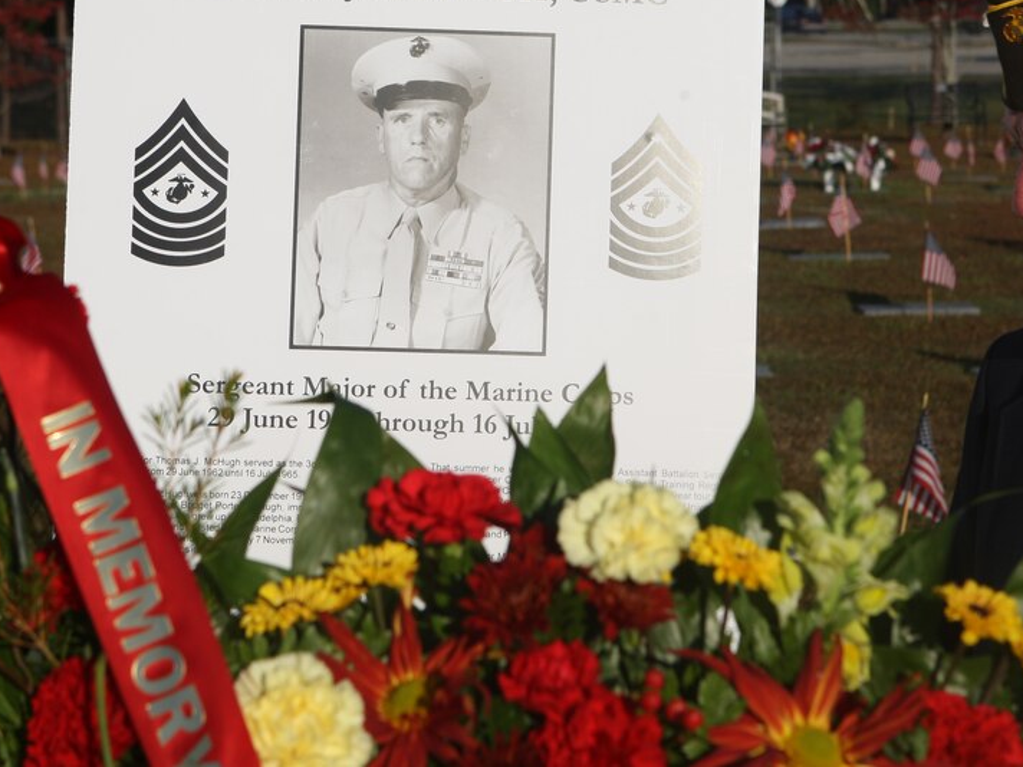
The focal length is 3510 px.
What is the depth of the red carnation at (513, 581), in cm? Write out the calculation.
Opposite edges: (533, 524), (491, 644)
Real size ≈ 6.8 cm
Apparent size = √((533 − 491)² + (644 − 524)²) = 127 px
Depth = focal length × real size ÷ apparent size = 3510 × 6.8 ÷ 127 = 187.9 cm
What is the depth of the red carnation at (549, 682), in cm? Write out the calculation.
Opposite edges: (499, 678), (599, 678)
Real size ≈ 5.1 cm
Apparent size = 599 − 499 = 100 px
Depth = focal length × real size ÷ apparent size = 3510 × 5.1 ÷ 100 = 179.0 cm
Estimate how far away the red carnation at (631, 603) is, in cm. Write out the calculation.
Opposite edges: (580, 593), (674, 602)
Real size ≈ 5.1 cm
Apparent size = √((674 − 580)² + (602 − 593)²) = 94 px
Depth = focal length × real size ÷ apparent size = 3510 × 5.1 ÷ 94 = 190.4 cm
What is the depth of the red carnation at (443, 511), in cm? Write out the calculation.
Opposite edges: (365, 501), (522, 517)
Real size ≈ 8.7 cm
Apparent size = √((522 − 365)² + (517 − 501)²) = 158 px
Depth = focal length × real size ÷ apparent size = 3510 × 8.7 ÷ 158 = 193.3 cm
